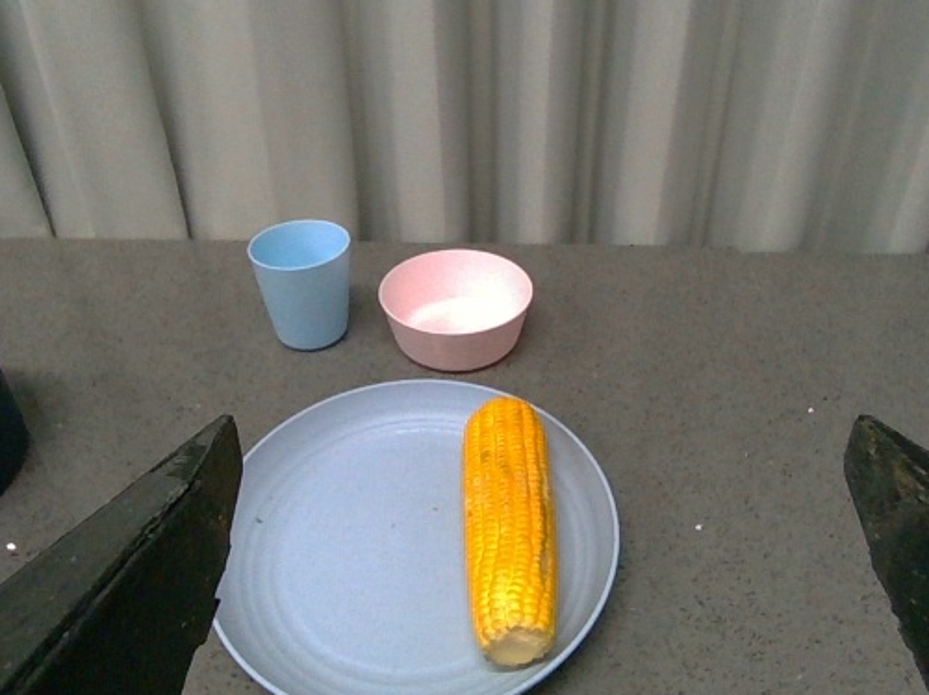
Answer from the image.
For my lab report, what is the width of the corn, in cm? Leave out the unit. 4.8
